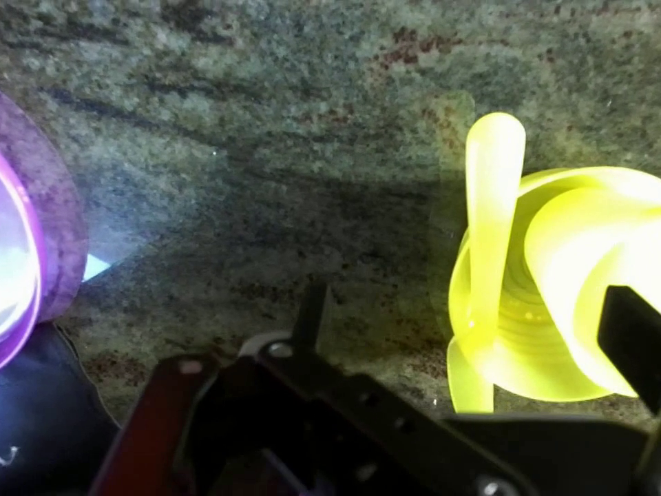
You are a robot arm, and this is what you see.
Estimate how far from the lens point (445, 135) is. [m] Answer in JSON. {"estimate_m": 0.247}
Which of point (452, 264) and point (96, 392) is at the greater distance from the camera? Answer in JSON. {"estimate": "point (96, 392)"}
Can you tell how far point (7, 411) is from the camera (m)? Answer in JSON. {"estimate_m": 0.330}
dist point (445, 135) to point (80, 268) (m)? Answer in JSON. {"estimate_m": 0.212}
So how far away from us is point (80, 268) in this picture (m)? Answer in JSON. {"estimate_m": 0.292}
